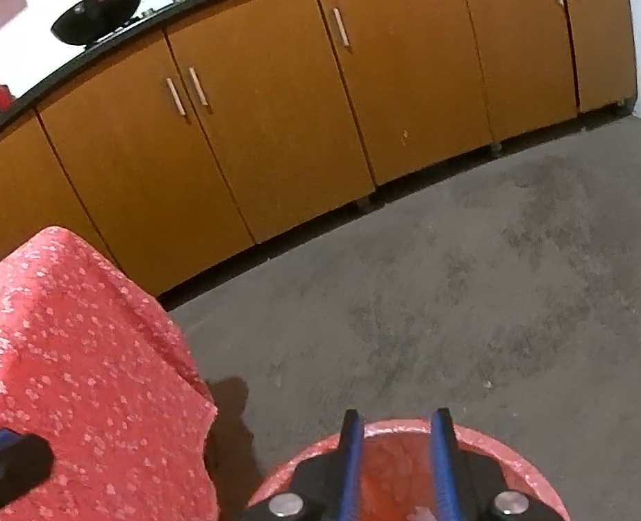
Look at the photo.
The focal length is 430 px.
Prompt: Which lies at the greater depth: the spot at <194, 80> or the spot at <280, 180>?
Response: the spot at <280, 180>

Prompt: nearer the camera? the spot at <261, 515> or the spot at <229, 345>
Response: Pretty sure it's the spot at <261, 515>.

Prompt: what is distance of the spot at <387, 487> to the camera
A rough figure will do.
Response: It's 37 cm away.

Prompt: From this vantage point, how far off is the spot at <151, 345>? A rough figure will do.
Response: Estimated at 63 cm.

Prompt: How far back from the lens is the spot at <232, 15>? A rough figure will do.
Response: Depth: 91 cm.

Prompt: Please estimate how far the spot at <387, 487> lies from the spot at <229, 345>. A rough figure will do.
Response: Somewhere around 69 cm.

